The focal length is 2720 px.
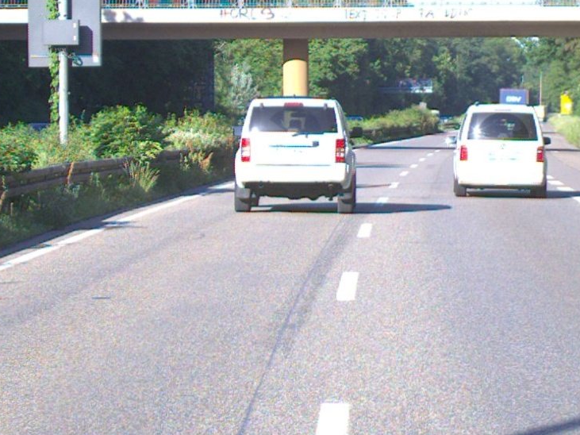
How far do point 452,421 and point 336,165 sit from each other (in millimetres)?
26839

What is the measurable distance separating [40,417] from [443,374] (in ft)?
11.1

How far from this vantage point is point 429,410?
14.0 meters

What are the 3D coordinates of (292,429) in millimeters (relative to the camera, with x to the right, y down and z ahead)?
(13, 1020, 13236)

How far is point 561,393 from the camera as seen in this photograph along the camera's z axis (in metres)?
15.0

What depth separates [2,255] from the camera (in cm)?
2724

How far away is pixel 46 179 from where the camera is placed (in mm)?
35808

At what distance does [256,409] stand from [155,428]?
110cm

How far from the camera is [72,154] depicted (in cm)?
4017

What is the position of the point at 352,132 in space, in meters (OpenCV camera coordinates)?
(0.93, -1.24, 40.42)

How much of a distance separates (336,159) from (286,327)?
21.3 m

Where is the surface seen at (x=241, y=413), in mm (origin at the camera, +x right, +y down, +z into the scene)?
(-247, 988, 13844)

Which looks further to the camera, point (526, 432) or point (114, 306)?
point (114, 306)

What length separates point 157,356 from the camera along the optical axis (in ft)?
55.1

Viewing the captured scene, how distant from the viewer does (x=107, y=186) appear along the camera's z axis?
40936 mm

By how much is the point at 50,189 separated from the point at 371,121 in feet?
20.7

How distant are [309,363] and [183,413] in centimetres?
282

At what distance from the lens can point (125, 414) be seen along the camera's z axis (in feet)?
44.7

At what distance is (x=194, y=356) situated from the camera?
16873 millimetres
